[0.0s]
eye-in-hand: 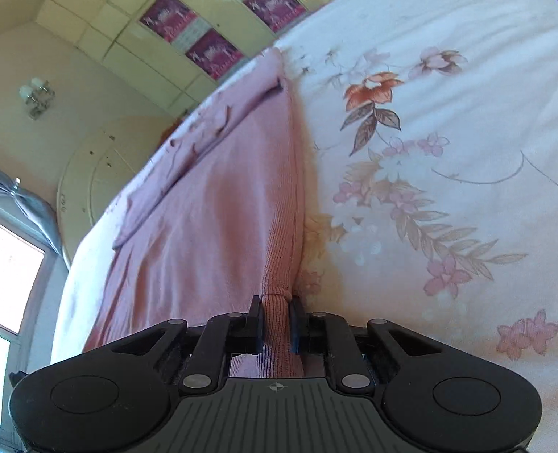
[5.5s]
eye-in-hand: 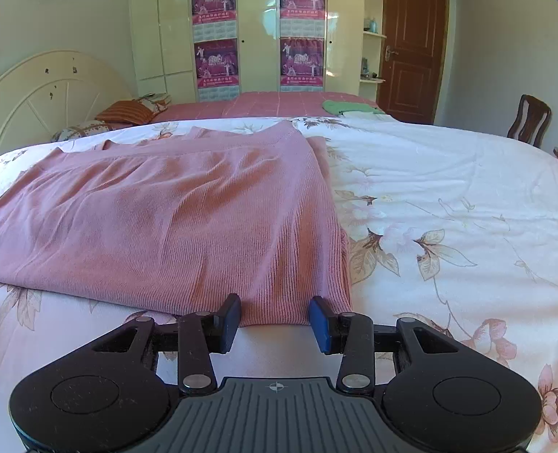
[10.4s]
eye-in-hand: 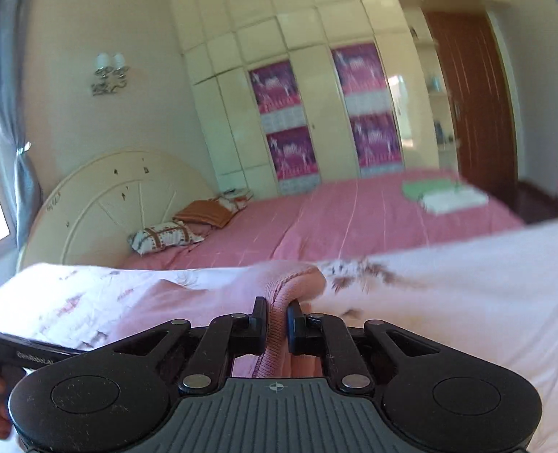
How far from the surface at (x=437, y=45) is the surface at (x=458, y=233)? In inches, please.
89.1 in
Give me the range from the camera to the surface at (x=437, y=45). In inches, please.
72.3 in
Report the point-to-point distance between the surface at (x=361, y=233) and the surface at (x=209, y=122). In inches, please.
76.6 in
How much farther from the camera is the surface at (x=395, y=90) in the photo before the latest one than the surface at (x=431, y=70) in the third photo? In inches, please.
22.1 in
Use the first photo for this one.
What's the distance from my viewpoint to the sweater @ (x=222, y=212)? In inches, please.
10.6 in
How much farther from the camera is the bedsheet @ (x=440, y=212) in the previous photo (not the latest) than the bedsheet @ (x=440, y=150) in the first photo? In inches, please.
3.3 in
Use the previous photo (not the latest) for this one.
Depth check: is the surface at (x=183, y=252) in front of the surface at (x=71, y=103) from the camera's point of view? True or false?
true
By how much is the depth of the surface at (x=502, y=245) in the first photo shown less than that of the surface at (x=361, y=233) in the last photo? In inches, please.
34.5 in
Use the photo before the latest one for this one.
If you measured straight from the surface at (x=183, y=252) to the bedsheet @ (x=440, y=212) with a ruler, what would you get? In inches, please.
8.8 in
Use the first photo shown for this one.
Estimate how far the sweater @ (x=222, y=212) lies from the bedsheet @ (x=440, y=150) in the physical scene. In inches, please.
8.0 in
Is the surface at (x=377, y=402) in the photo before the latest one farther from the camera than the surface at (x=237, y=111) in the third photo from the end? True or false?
false
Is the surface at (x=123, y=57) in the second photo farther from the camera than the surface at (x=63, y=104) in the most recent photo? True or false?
true
